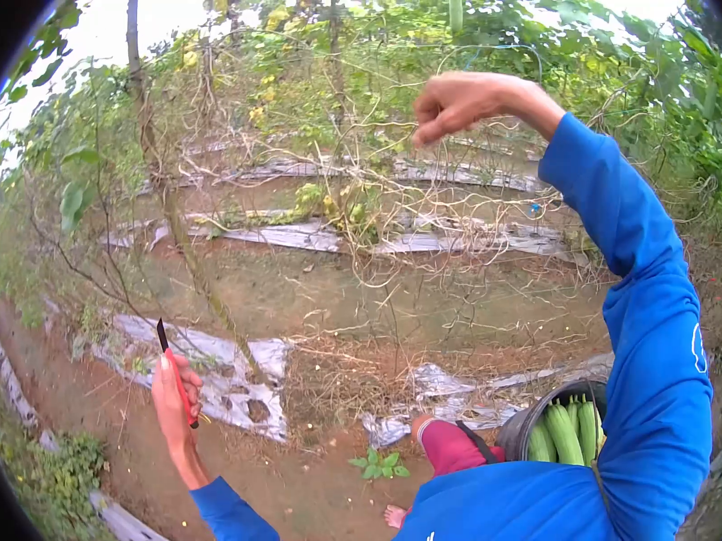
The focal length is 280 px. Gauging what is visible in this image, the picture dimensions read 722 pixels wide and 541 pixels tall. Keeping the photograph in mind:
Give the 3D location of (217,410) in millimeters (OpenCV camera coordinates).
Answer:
(-809, 756, 1233)

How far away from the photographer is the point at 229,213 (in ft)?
7.500

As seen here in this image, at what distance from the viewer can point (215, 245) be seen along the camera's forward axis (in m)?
2.279

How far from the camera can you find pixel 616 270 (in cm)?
20.1

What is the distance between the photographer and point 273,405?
1285 millimetres

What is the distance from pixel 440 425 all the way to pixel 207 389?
126.0 centimetres

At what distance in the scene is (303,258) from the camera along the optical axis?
7.275 feet

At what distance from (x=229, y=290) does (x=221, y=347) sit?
2.159 ft

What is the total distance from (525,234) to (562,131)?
8.592 feet

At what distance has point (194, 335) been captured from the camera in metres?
1.614

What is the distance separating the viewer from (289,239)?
2331mm

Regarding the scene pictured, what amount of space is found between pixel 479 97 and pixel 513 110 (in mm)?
36

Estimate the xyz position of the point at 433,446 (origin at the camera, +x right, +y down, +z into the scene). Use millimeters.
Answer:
(187, 472, 615)

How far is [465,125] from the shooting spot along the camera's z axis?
24.5 centimetres

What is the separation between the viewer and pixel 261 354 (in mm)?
1469

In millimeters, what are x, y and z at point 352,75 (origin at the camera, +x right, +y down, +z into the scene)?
(-83, -1291, 1495)

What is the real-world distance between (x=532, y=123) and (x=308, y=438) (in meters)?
1.475
